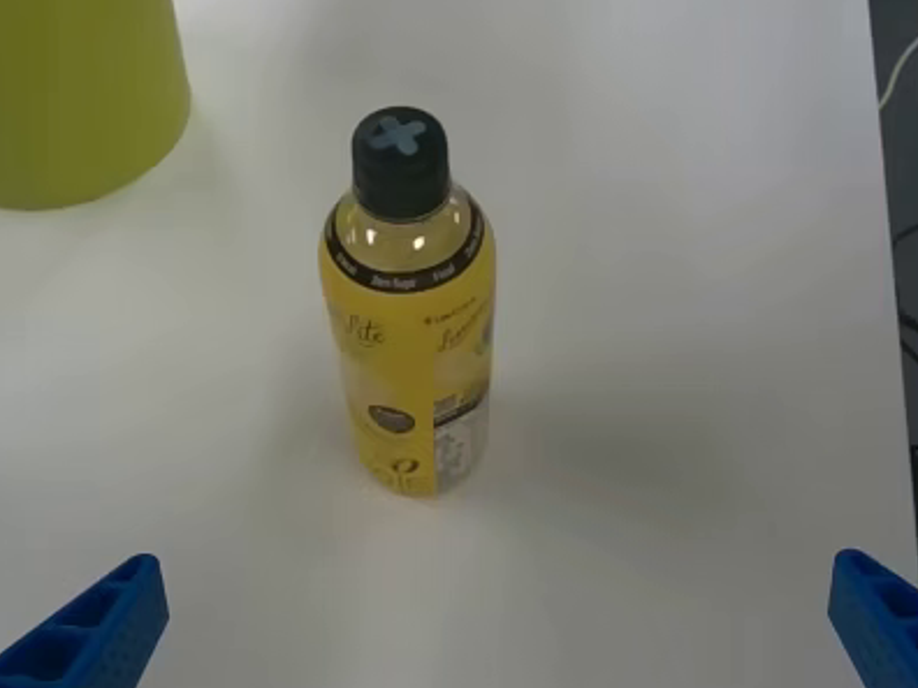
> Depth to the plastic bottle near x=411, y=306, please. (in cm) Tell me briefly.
Maybe 30.6 centimetres.
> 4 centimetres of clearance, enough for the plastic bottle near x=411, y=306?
No.
